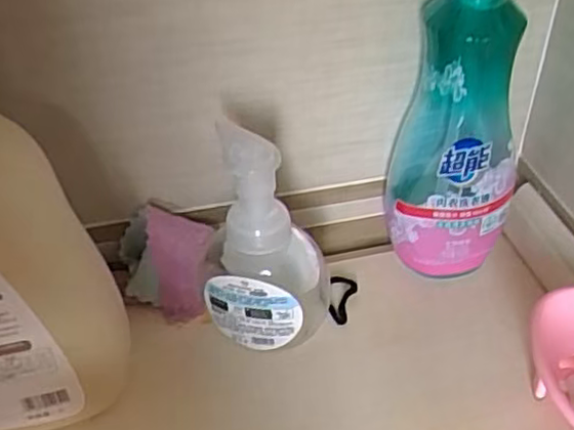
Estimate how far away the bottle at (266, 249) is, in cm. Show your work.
Edge pixels: (268, 140), (253, 350)
Real span ≈ 14.7 cm
Apparent span = √((268 − 253)² + (350 − 140)²) = 211 px
Focal length ≈ 690 px
Distance from the camera = focal length × real span / apparent span = 690 × 14.7 / 211 = 48.1 cm
